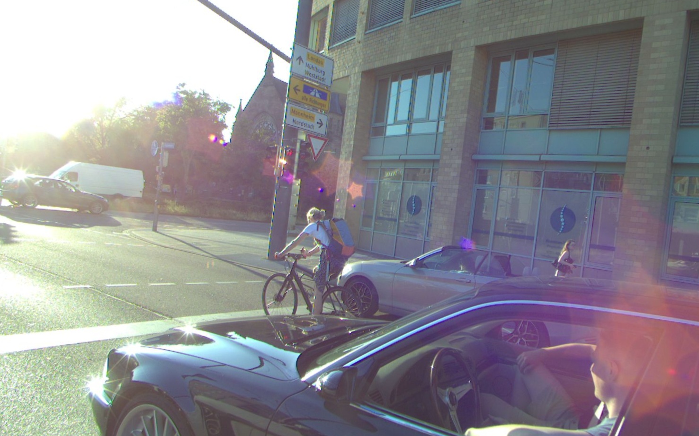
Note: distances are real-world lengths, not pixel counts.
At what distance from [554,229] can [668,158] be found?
3307 mm

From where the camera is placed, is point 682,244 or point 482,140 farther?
point 482,140

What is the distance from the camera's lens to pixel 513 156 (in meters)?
13.3

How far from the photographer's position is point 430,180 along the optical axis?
19752mm

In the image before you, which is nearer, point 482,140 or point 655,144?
point 655,144

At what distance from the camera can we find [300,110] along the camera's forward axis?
13560 millimetres

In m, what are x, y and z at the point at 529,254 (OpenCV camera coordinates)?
(5.17, 1.02, 13.01)

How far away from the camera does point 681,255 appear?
10.5 metres

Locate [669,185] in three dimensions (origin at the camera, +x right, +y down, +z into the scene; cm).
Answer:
(759, -76, 1050)

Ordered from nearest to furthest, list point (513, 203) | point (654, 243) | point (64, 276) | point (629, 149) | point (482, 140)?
point (64, 276) → point (654, 243) → point (629, 149) → point (513, 203) → point (482, 140)

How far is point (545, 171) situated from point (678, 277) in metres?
4.20

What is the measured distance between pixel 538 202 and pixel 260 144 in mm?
47155

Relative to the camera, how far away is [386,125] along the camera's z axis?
1808cm

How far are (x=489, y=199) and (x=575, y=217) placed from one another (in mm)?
2687

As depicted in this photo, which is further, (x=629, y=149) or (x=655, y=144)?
(x=629, y=149)

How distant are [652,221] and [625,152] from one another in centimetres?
206

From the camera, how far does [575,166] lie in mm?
12286

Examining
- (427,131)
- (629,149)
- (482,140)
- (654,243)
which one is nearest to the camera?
(654,243)

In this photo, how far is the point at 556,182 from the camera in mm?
15229

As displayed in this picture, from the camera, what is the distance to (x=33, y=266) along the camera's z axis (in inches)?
338

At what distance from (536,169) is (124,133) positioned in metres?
79.8

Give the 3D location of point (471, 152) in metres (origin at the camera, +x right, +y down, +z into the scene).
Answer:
(3.85, -1.96, 14.39)

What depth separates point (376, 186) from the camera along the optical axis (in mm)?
18228
